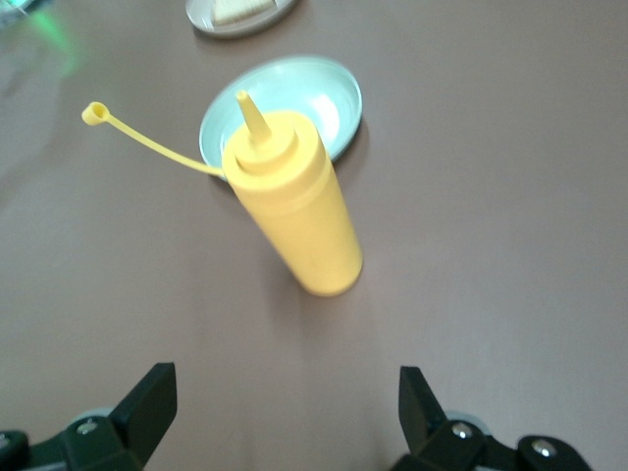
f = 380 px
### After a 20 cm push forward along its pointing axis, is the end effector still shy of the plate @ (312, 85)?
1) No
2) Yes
2)

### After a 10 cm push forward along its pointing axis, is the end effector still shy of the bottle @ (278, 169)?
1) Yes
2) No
2)

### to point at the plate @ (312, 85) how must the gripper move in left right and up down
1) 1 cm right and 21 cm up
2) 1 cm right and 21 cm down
1)

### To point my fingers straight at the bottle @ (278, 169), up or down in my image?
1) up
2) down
1)

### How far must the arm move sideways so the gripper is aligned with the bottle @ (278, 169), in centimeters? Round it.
1 cm left.

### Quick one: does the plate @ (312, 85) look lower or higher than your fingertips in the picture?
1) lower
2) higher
2)

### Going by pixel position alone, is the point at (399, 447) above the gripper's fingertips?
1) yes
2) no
2)

